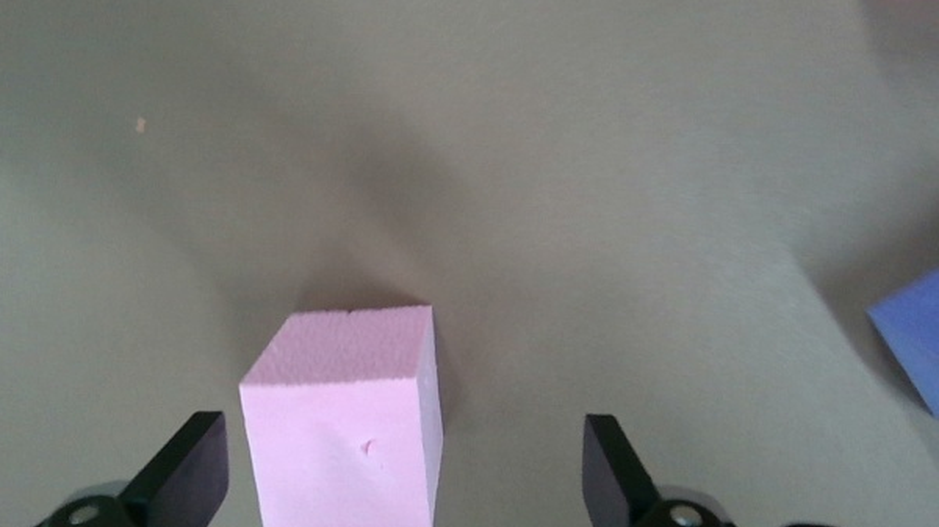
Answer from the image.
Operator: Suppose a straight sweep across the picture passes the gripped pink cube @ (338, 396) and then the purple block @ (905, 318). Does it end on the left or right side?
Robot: right
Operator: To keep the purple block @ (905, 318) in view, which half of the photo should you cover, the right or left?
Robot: left
